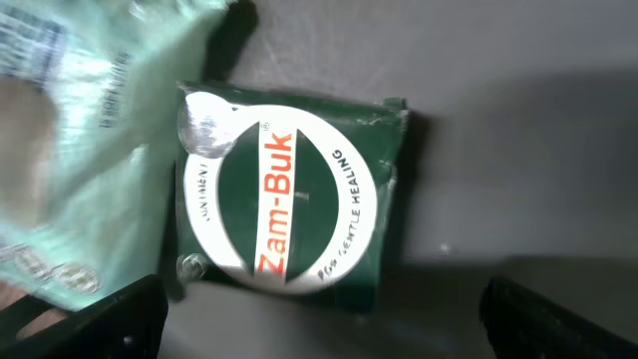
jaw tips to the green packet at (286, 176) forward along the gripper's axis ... 9 millimeters
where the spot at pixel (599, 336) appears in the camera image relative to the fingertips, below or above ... below
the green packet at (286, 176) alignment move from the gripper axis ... left by 9 millimeters / up by 35 millimeters
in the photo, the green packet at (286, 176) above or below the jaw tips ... above
